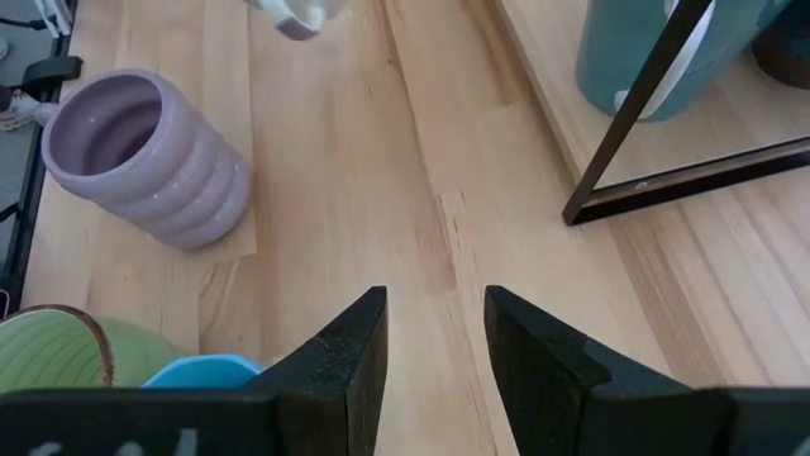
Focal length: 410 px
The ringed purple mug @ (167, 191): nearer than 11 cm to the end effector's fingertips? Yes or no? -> No.
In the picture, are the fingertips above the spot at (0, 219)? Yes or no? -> No.
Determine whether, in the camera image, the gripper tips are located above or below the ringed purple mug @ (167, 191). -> Below.
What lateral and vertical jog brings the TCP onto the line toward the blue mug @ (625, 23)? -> Right: 10.5 cm, then up: 8.2 cm.
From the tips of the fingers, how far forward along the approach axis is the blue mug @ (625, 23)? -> Around 14.1 cm.
